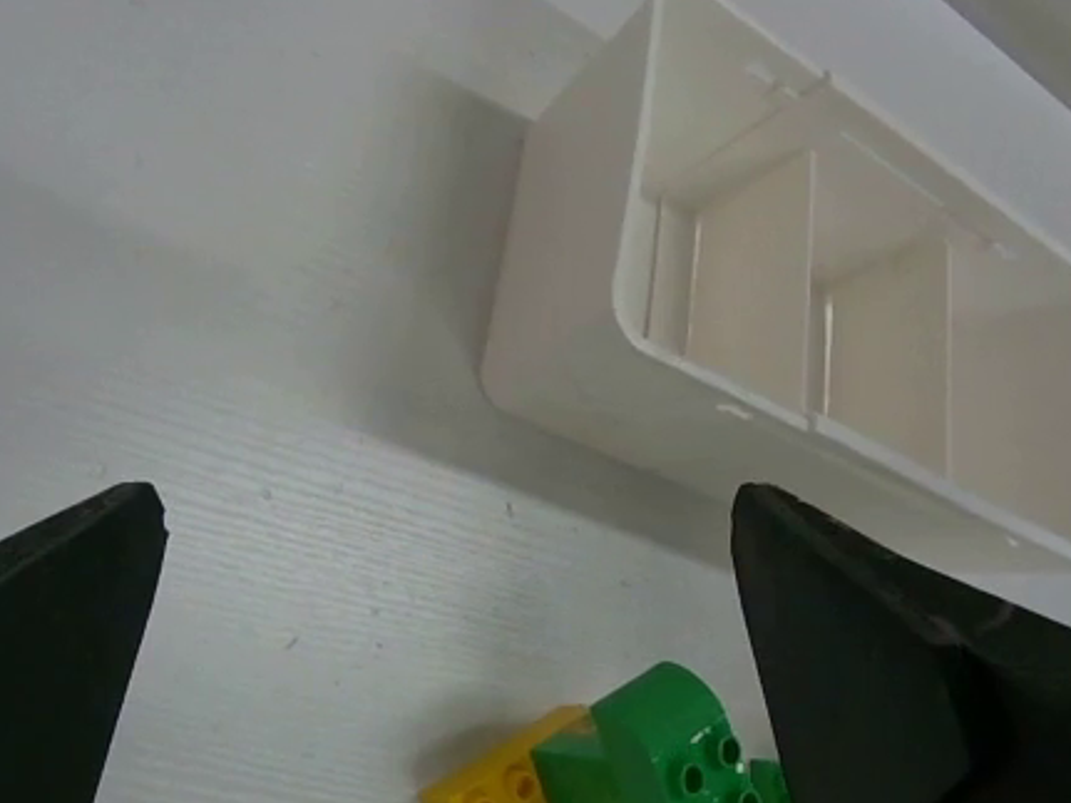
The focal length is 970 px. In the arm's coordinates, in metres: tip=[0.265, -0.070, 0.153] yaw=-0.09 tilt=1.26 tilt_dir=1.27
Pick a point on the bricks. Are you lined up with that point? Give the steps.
Bricks: pixel (654, 771)
Where the gripper would land, going straight down: (183, 601)
Offset right in the image ≈ 0.109 m
Offset up in the image ≈ -0.046 m
Image right, in the arm's axes = (cos(yaw), sin(yaw)) = (cos(-0.09), sin(-0.09)) = (0.996, -0.090)
Image up, in the arm's axes = (-sin(yaw), cos(yaw)) = (0.090, 0.996)
Move = offset right × image right + offset up × image up = 0.109 × (0.996, -0.090) + (-0.046) × (0.090, 0.996) = (0.104, -0.056) m
Goal = tip + move = (0.265, -0.070) + (0.104, -0.056) = (0.369, -0.126) m
Length of the move = √(0.104² + (-0.056)²) = 0.118 m
Lined up (within 0.02 m)? 0.118 ≥ 0.02, so no
